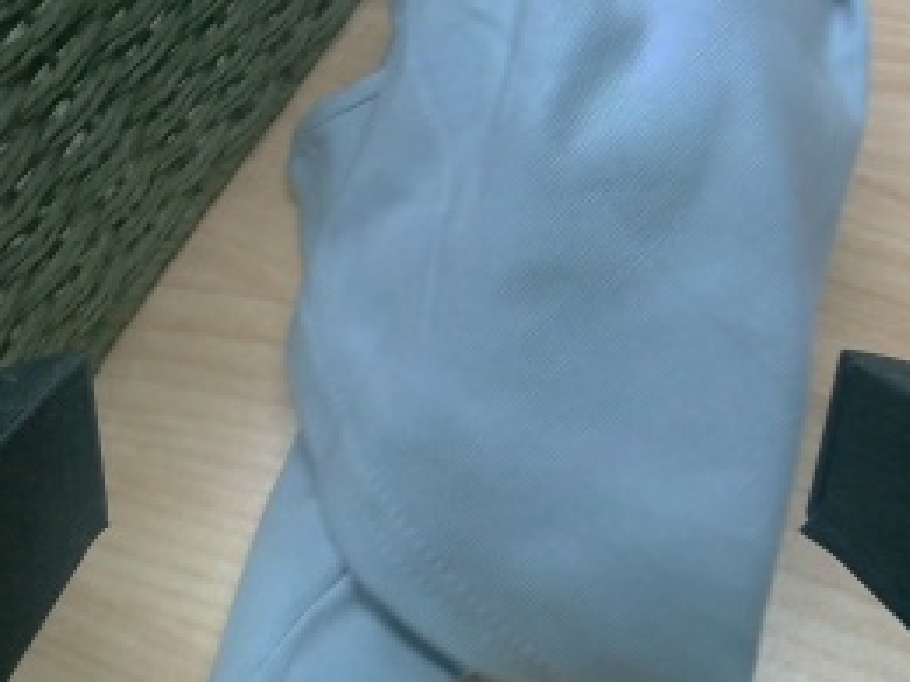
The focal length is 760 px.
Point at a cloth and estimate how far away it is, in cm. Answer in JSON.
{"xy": [575, 309], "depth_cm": 13.3}
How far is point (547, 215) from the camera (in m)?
0.133
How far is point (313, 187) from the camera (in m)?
0.214
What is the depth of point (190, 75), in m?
0.199
